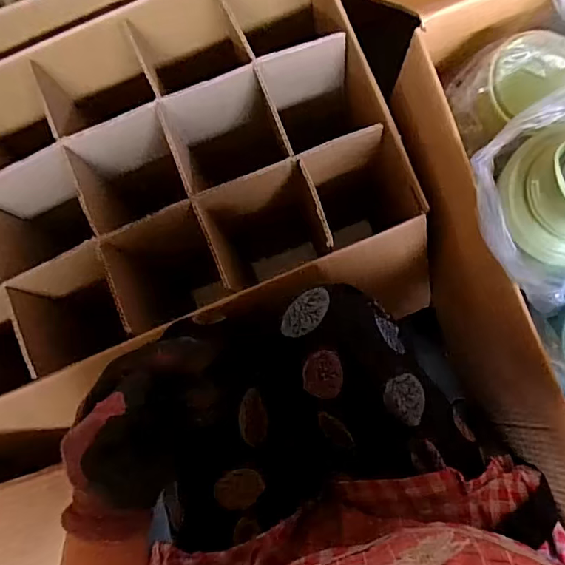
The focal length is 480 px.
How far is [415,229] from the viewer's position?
51.9 centimetres

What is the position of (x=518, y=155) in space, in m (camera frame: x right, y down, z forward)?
(0.204, -0.106, 0.415)

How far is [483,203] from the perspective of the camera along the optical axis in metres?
0.42

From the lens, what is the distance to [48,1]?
2.182 ft

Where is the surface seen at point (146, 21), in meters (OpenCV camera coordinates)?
(-0.149, -0.289, 0.601)

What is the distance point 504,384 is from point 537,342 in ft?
0.32

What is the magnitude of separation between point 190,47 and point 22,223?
0.30 m

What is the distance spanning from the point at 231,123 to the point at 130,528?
449mm

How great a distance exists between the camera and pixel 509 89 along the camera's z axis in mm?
467

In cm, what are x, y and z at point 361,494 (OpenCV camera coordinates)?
(7.1, 18.6, 39.6)

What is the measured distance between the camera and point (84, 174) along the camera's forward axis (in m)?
0.57

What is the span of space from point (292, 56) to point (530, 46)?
0.823 feet

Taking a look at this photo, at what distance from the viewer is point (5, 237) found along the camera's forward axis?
0.61 m

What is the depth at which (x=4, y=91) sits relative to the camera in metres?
0.66

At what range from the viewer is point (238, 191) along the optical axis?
1.781ft

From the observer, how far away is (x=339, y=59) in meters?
0.60

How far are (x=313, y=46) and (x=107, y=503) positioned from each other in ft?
1.70

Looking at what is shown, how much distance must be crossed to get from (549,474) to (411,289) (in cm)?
24.9
